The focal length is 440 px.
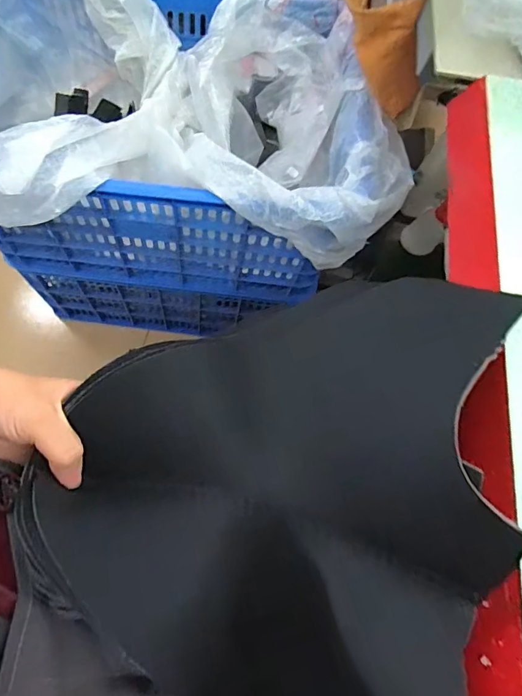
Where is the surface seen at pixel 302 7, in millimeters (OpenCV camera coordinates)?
(67, -548, 617)

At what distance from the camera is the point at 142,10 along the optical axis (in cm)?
60.3

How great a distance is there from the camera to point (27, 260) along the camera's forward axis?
715 mm

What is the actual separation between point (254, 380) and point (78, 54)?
30.06 inches

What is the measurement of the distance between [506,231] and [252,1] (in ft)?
1.82

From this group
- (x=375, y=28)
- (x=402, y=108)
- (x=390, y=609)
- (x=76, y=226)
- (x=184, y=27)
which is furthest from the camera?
(x=184, y=27)

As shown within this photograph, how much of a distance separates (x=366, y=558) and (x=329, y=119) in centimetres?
52.5

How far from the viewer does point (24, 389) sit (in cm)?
26.4

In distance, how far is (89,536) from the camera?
0.830 ft

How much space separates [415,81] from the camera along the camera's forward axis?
1.646ft

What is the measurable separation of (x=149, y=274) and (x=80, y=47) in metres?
0.43

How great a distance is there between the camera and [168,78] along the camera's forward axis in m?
0.64

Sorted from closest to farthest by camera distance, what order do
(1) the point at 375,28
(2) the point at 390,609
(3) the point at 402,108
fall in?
(2) the point at 390,609, (1) the point at 375,28, (3) the point at 402,108

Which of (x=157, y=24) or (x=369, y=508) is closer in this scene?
(x=369, y=508)

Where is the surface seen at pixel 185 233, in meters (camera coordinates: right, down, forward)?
(-0.114, -0.177, 0.618)

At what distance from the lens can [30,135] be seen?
0.45m

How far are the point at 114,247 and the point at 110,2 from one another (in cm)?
40.2

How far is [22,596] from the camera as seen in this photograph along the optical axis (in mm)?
281

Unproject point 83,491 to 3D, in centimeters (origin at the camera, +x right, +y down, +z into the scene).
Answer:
(-11.2, 8.2, 28.0)

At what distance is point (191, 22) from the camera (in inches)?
26.06

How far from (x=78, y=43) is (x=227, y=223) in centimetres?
47.7

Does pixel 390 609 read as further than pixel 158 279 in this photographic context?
No

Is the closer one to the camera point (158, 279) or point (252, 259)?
point (252, 259)
